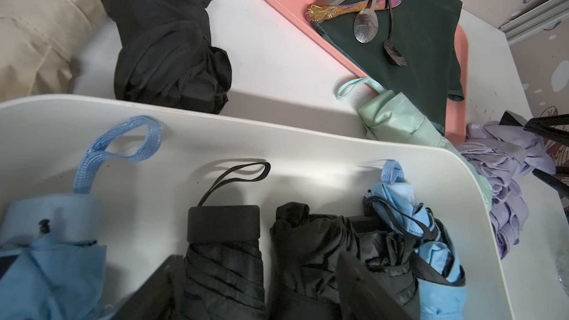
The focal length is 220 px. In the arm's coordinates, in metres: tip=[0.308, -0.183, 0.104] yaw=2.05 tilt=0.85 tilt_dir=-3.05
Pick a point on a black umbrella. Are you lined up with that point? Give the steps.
Black umbrella: pixel (223, 234)
Spot straight below the gripper: (227, 244)
Error right in the image ~ -0.003 m
Error up in the image ~ 0.006 m
Image right, in the arm's axes = (cos(yaw), sin(yaw)) = (cos(2.05), sin(2.05)) = (-0.461, 0.887)
Image up, in the arm's axes = (-sin(yaw), cos(yaw)) = (-0.887, -0.461)
Move = error right * image right + error up * image up = -0.003 * (-0.461, 0.887) + 0.006 * (-0.887, -0.461) = (-0.004, -0.005) m
New position = tip + move = (0.308, -0.183) + (-0.004, -0.005) = (0.304, -0.188) m
Length of the move = sqrt((-0.004)**2 + (-0.005)**2) = 0.006 m
Lined up (within 0.02 m)? 0.006 < 0.02, so yes
